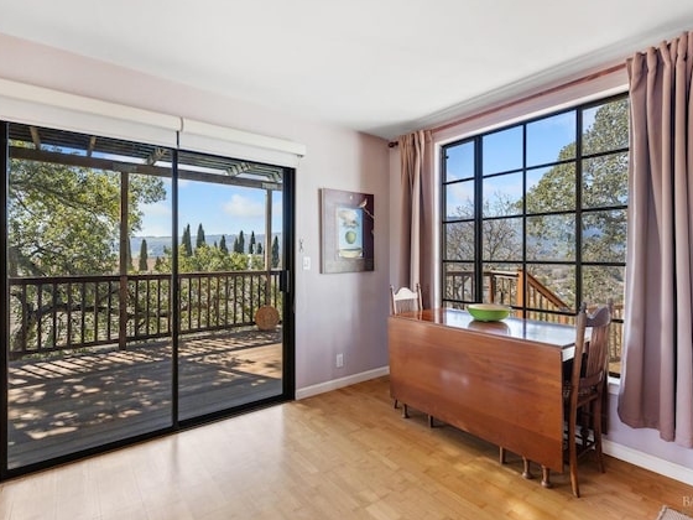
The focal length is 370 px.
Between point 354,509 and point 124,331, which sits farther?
point 124,331

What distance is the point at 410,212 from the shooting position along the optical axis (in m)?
3.64

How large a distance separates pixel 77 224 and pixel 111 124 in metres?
0.75

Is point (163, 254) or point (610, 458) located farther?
point (163, 254)

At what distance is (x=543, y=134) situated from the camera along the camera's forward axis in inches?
111

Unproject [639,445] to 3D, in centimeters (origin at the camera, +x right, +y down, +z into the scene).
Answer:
(176, 111, 223)

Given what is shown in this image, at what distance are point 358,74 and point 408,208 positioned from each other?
1.44 meters

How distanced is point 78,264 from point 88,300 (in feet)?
1.35

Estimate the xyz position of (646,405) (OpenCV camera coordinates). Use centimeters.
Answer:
(173, 84, 214)

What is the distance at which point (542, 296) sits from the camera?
9.34ft

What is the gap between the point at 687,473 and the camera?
80.6 inches

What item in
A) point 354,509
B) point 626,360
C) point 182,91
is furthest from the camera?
point 182,91

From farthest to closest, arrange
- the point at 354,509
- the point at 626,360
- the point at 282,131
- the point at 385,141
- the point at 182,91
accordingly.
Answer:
the point at 385,141 > the point at 282,131 > the point at 182,91 > the point at 626,360 > the point at 354,509

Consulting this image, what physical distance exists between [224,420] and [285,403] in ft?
1.79

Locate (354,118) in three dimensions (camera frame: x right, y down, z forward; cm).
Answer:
(7, -130, 336)

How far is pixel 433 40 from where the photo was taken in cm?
216

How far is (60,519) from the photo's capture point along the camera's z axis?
1.71 metres

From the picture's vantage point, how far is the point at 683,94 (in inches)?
78.3

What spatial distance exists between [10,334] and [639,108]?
3.95 metres

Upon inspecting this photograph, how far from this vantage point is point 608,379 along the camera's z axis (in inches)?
92.6

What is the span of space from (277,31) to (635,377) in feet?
9.31

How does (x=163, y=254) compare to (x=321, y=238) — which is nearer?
(x=163, y=254)

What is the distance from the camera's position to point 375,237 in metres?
3.86
